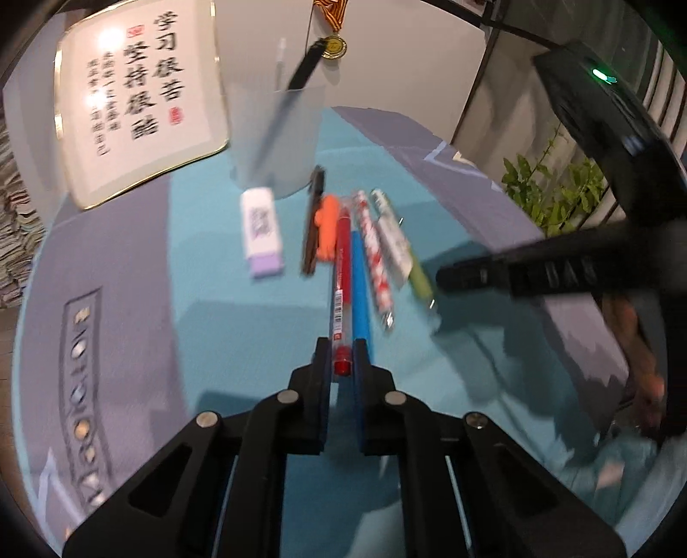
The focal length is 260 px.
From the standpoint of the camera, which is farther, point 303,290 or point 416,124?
point 416,124

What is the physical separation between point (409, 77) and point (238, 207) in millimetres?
659

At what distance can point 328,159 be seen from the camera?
0.268 m

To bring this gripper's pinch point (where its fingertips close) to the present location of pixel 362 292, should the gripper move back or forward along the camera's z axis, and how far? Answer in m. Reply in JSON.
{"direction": "forward", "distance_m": 0.027}

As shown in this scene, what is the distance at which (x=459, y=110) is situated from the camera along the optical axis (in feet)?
2.235

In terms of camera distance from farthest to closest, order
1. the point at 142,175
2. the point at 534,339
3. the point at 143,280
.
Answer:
the point at 142,175 → the point at 534,339 → the point at 143,280

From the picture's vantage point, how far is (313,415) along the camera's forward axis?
0.071 meters

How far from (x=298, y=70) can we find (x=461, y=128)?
877mm

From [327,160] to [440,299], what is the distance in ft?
0.625

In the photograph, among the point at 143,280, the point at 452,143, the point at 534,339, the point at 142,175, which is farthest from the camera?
the point at 452,143

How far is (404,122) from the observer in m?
0.412

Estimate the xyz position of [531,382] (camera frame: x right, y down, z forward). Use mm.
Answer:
(134, 74, 145)

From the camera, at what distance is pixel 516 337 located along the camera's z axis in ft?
0.546

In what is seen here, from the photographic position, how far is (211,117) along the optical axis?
0.220 m

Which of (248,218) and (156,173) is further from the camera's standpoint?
(156,173)

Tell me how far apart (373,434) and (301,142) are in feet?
0.647

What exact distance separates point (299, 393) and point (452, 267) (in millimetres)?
116

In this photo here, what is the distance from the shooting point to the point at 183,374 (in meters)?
0.116

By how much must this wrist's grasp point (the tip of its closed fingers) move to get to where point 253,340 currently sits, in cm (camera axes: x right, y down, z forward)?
(-5.0, -0.1, 0.6)

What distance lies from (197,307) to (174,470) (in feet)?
0.368

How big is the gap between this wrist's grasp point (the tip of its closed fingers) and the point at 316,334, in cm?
2.3

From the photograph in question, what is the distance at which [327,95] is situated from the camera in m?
0.535

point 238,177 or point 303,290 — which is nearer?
point 303,290

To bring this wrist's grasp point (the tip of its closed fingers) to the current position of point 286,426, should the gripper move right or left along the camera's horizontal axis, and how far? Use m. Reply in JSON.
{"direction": "left", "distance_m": 0.017}

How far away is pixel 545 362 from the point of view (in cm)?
15.6

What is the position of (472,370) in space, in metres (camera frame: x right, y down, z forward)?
(0.080, 0.057, 0.146)

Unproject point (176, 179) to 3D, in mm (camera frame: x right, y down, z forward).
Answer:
(-169, -101, 211)
